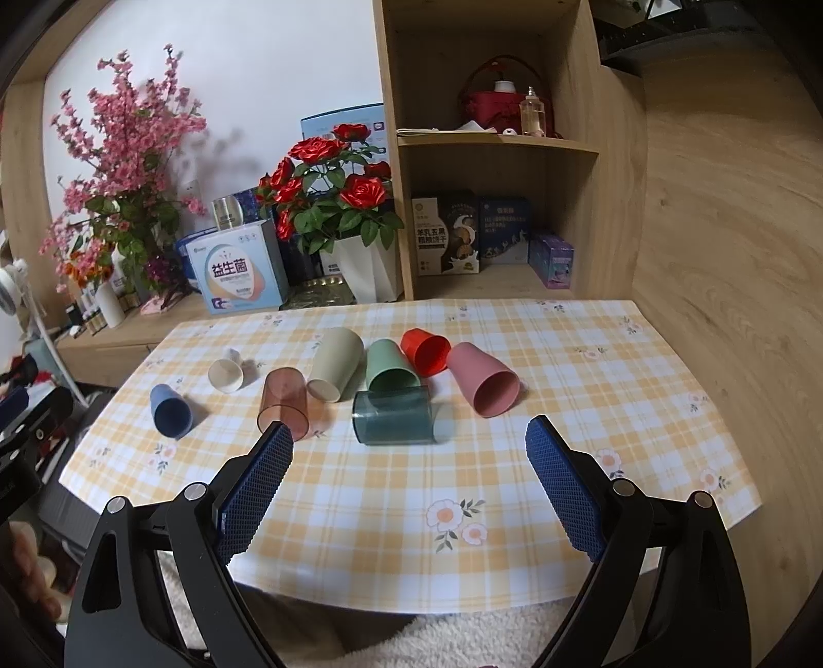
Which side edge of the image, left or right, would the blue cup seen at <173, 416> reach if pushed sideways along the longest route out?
right
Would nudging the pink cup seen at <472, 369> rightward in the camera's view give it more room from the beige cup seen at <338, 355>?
yes
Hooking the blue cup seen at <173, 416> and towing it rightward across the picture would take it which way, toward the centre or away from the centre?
toward the centre
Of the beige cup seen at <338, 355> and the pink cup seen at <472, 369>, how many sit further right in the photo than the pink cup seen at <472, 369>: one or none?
none
